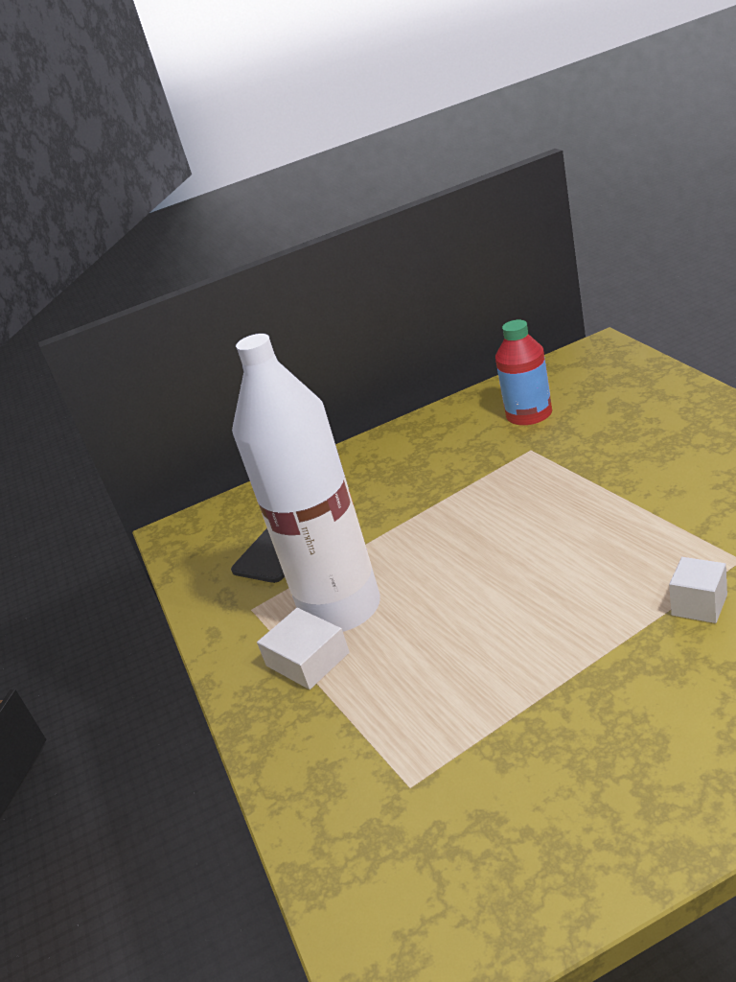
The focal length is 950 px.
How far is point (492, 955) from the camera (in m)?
0.658
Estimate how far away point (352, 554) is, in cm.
93.9
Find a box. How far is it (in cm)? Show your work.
Location: (303, 647)
Opposite edges: (277, 671), (329, 623)
Size in the image = √((329 − 277)² + (671 − 623)²) = 71 px
True size ≈ 7.0 cm
Depth = focal length × true size / size in the image = 950 × 7.0 / 71 = 93.7 cm
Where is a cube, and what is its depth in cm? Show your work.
Location: (698, 589)
Opposite edges: (693, 619), (702, 560)
Size in the image = √((702 − 693)² + (619 − 560)²) = 60 px
True size ≈ 5.4 cm
Depth = focal length × true size / size in the image = 950 × 5.4 / 60 = 85.5 cm
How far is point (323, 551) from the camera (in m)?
0.919
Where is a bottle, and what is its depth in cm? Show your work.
Location: (302, 490)
Opposite edges: (256, 497), (341, 468)
Size in the image = √((341 − 256)² + (497 − 468)²) = 90 px
True size ≈ 8.5 cm
Depth = focal length × true size / size in the image = 950 × 8.5 / 90 = 89.7 cm
